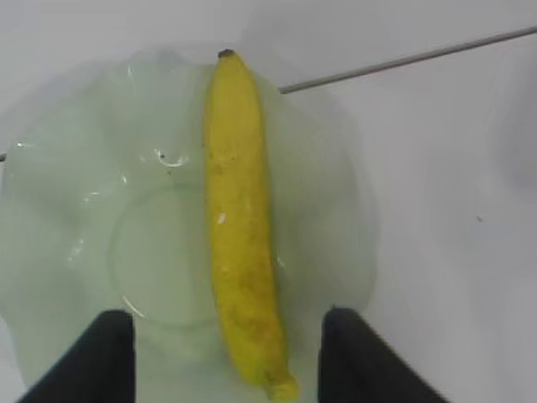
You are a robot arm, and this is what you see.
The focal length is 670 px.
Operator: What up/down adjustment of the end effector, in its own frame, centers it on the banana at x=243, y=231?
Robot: Down: 3.7 in.
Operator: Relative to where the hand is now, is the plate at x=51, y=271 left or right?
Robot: Left.
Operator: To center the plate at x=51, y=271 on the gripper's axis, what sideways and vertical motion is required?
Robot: Left: 3.9 in, then down: 4.6 in.
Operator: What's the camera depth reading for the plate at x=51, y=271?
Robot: About 15.5 in.
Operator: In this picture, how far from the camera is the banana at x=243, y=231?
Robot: About 15.3 in.
